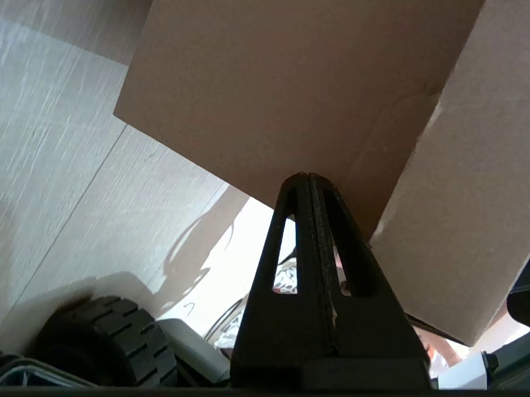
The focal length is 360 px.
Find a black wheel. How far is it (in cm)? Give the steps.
Location: (101, 340)
Opposite edges: (36, 339), (167, 342)
Apparent span = sqrt((167 - 36)**2 + (342 - 339)**2) = 131 px
Actual span ~ 11.6 cm
Depth = focal length * actual span / apparent span = 360 * 11.6 / 131 = 31.9 cm
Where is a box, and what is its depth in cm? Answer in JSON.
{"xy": [237, 76], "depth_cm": 15.6}
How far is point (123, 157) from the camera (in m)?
0.270
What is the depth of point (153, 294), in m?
0.467
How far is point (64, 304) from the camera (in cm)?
33.0
